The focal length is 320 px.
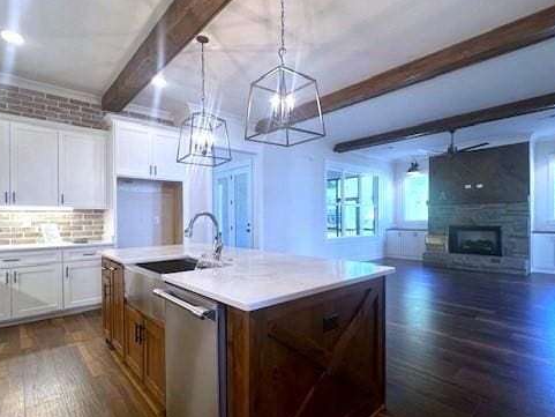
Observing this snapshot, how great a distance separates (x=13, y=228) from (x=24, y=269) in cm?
65

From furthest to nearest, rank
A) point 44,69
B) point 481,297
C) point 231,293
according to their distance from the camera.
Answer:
1. point 481,297
2. point 44,69
3. point 231,293

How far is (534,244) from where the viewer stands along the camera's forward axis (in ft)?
20.3

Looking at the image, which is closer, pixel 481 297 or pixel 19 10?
pixel 19 10

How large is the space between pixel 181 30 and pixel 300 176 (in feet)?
13.6

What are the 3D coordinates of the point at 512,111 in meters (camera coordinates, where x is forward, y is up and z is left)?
(4.58, 1.42, -3.47)

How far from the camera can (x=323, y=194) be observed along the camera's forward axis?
22.8ft

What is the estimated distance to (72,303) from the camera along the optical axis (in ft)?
13.1

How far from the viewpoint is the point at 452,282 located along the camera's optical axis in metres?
5.47

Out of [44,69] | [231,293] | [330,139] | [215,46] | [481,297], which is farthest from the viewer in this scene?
[330,139]

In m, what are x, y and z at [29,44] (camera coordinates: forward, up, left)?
(3.20, 1.52, 2.31)

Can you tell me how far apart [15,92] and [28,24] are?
4.98 feet

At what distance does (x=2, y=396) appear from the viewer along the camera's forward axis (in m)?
2.25

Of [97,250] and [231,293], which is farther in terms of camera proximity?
[97,250]

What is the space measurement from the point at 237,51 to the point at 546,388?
3.78 metres

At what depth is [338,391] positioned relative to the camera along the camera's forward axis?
1.72 meters

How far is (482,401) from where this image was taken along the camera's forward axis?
1992 millimetres

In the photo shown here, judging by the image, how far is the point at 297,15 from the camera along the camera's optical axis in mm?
2640

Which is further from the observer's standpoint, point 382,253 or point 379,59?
point 382,253

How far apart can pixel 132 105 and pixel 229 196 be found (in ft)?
8.73

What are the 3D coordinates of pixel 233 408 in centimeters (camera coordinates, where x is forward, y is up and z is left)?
(138, -87, 19)

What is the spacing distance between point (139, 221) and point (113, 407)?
3097 millimetres

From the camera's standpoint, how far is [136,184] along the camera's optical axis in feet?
15.8
